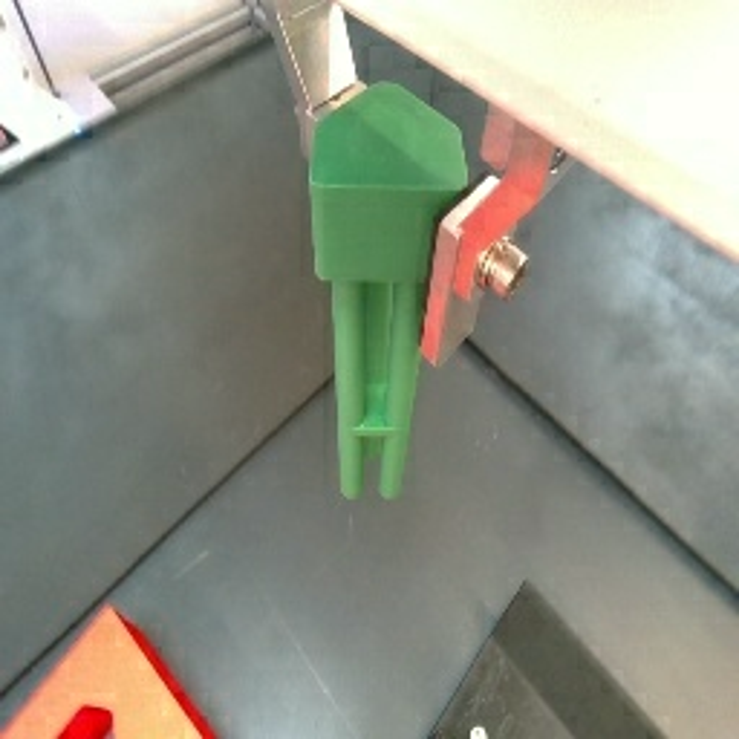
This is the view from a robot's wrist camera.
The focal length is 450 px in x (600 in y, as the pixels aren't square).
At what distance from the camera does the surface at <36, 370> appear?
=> 30.0 centimeters
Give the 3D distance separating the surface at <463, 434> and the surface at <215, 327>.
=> 22.0 centimeters
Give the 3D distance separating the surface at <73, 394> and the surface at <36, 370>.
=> 2.5 centimeters
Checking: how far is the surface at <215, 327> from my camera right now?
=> 35.9 centimeters
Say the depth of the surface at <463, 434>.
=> 39.7 centimeters
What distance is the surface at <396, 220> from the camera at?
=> 13.2 centimeters
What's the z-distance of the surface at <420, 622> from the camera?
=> 32.7 centimeters
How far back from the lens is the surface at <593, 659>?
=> 28.2 centimeters
